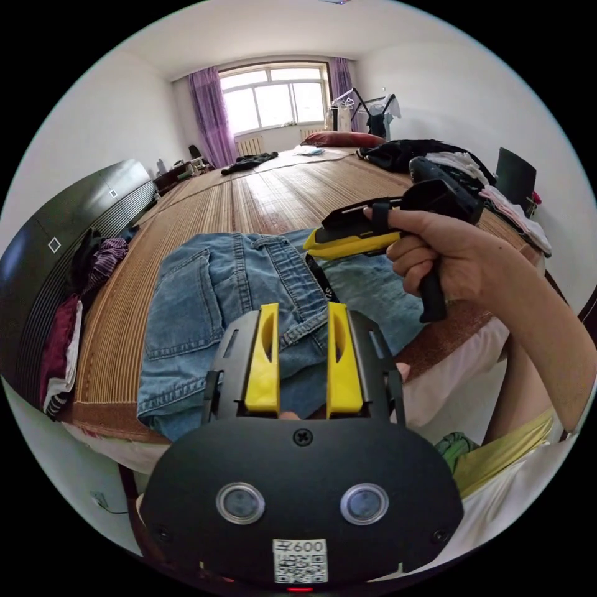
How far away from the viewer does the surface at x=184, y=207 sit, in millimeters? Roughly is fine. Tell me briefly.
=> Close to 1129mm.
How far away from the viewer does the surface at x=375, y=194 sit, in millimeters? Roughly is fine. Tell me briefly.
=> Close to 791mm.
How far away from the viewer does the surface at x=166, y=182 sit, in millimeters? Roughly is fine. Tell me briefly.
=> Close to 2320mm.
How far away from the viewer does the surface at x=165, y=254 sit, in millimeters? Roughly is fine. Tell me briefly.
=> Close to 702mm.
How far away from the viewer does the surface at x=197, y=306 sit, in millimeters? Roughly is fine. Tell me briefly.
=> Close to 390mm.
